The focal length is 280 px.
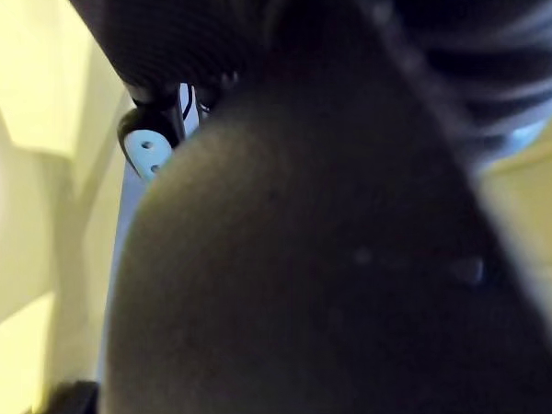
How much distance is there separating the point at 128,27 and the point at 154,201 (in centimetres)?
4.0

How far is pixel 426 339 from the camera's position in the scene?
40mm

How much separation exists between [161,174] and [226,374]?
4.7cm

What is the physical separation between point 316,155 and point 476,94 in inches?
1.53

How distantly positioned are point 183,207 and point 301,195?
0.026m

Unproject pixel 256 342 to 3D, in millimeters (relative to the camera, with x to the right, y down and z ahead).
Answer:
(-4, 24, 47)

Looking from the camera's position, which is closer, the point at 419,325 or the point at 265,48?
the point at 419,325

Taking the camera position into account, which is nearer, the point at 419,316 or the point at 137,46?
the point at 419,316

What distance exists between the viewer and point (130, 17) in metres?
0.063

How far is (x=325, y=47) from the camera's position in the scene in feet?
0.188

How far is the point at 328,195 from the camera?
5.0cm

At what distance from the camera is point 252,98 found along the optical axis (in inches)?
2.38

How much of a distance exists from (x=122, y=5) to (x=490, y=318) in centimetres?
9.0

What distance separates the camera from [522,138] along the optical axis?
2.83 inches

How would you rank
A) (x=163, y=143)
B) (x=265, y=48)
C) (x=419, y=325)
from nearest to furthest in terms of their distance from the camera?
(x=419, y=325) → (x=265, y=48) → (x=163, y=143)

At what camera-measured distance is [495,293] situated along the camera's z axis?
4.0 cm

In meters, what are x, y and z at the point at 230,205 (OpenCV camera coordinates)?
(-0.009, 0.000, 0.055)

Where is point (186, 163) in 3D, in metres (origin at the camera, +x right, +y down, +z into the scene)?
(-0.020, -0.010, 0.063)

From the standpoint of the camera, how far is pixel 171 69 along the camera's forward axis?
0.074m

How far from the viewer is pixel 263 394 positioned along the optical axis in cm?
4.5

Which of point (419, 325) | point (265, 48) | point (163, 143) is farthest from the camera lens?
point (163, 143)

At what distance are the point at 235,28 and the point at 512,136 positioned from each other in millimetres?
74

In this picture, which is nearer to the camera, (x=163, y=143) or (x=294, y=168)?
(x=294, y=168)
